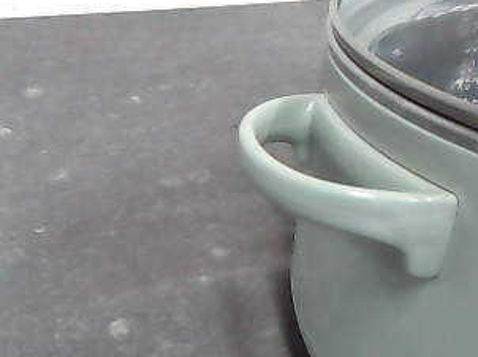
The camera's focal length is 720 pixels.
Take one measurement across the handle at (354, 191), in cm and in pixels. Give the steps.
Real size ≈ 7.1 cm
Endpoints: (250, 111), (442, 258)
Size in the image = sqrt((442 - 250)^2 + (258 - 111)^2) = 242 px
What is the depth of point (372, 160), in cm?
19.6
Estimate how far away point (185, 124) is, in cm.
49.7
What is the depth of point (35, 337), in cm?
31.8
